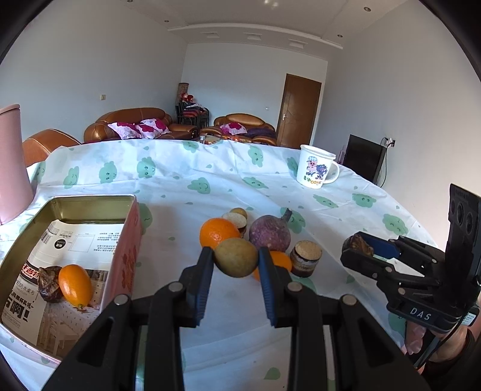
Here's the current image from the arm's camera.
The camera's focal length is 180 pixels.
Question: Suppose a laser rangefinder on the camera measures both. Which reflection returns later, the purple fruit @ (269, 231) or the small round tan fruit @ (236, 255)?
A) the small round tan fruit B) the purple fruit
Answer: B

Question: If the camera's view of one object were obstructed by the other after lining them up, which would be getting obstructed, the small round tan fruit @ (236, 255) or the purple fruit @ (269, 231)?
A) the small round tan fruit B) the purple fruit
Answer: B

